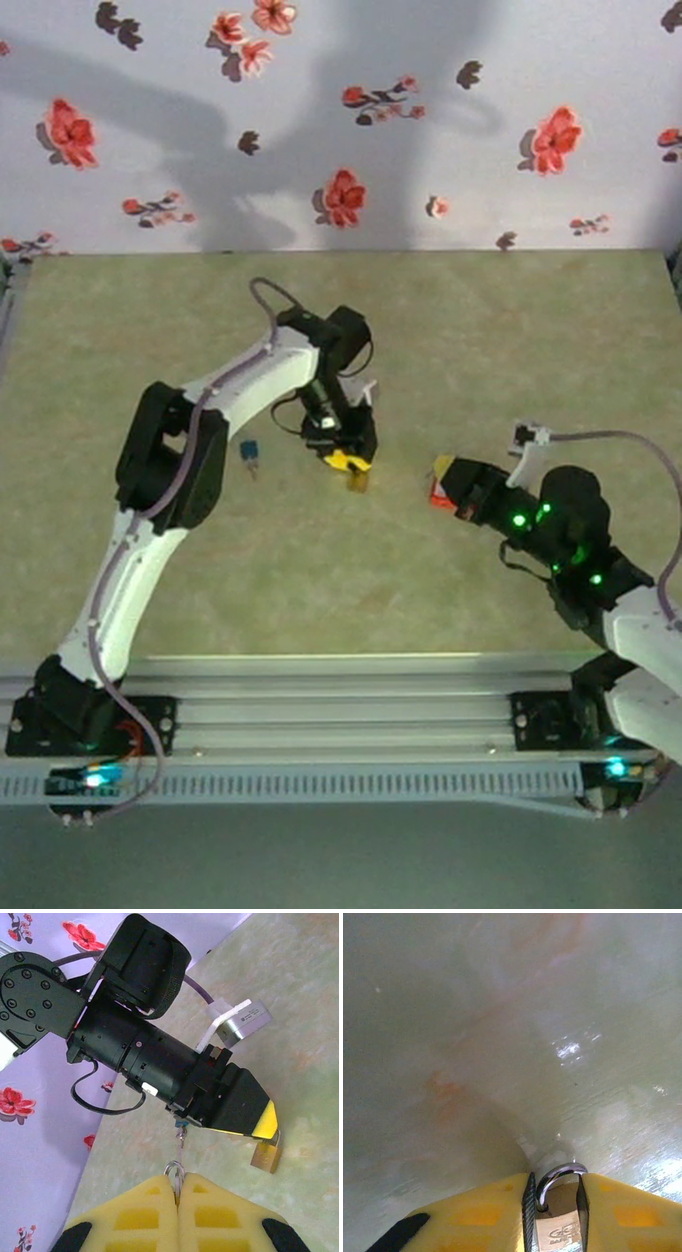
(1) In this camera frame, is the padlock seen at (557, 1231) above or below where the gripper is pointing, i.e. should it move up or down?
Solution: Down.
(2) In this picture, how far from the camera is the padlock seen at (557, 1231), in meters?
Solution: 0.103 m.
